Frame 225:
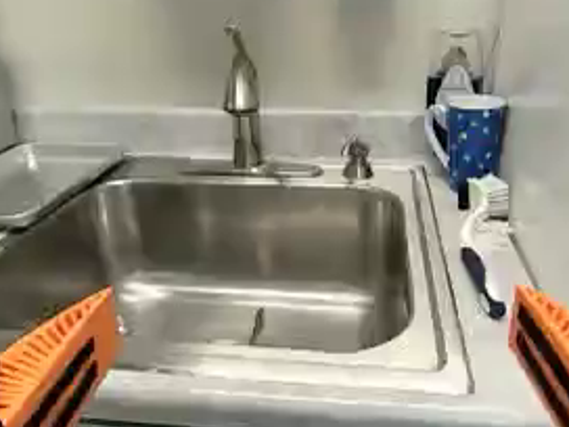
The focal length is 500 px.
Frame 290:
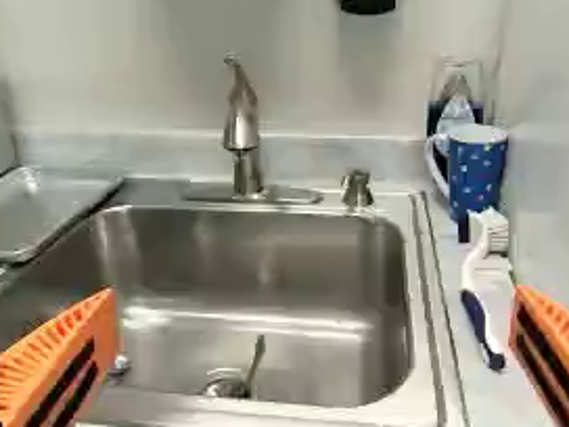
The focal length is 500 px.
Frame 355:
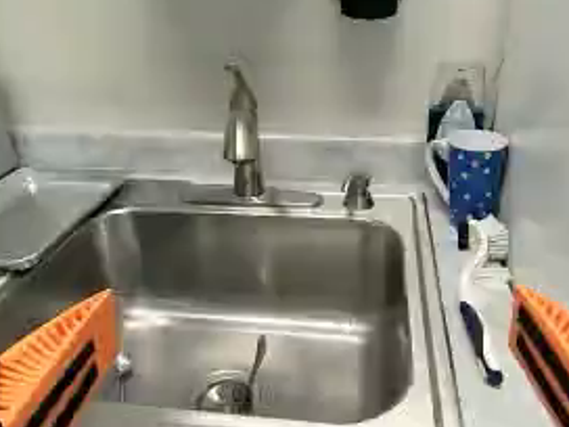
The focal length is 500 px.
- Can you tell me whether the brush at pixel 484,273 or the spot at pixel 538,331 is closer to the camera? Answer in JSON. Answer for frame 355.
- {"answer": "spot at pixel 538,331"}
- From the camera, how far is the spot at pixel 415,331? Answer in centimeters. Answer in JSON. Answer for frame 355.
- {"answer_cm": 59.3}
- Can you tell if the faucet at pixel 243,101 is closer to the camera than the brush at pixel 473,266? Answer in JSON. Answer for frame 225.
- {"answer": false}
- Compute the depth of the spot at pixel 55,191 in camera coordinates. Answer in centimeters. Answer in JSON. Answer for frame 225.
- {"answer_cm": 84.7}
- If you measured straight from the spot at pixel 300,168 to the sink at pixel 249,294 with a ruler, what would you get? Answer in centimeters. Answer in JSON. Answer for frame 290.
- {"answer_cm": 25.1}
